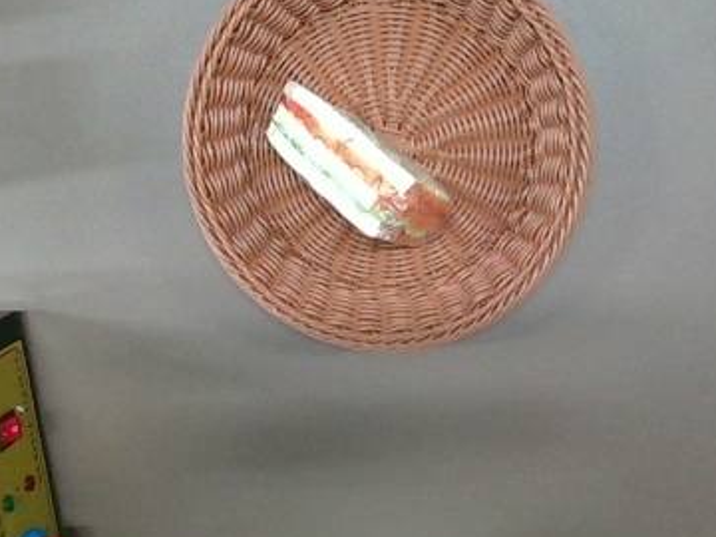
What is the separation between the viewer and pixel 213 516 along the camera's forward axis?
0.686m

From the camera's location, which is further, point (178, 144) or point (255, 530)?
point (255, 530)

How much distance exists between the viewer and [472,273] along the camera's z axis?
60.5 centimetres

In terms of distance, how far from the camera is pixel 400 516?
0.673 metres

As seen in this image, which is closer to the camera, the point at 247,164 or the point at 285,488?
the point at 247,164

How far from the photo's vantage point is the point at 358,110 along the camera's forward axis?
0.594 m

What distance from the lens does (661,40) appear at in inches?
23.10

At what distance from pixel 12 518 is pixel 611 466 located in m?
0.497

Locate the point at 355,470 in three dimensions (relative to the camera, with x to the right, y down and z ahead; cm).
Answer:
(-0.3, 17.8, 66.8)

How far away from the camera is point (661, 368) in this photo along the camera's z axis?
2.071 ft

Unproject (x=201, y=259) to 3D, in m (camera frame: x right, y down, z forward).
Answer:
(-0.127, -0.006, 0.643)

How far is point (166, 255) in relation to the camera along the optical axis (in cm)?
64.5

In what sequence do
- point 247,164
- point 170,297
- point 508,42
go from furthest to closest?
point 170,297
point 247,164
point 508,42

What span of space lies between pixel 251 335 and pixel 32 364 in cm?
19.2

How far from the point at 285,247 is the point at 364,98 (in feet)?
0.425

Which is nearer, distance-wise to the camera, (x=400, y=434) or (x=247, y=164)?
(x=247, y=164)

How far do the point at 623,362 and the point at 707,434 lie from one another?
101 mm

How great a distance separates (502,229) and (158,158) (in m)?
0.277

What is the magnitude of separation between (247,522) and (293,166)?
1.080ft

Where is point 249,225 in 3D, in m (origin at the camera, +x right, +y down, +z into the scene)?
(-0.083, -0.032, 0.608)

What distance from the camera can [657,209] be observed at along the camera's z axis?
60.8cm

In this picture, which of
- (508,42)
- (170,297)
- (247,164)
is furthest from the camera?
(170,297)

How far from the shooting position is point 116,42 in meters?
0.617
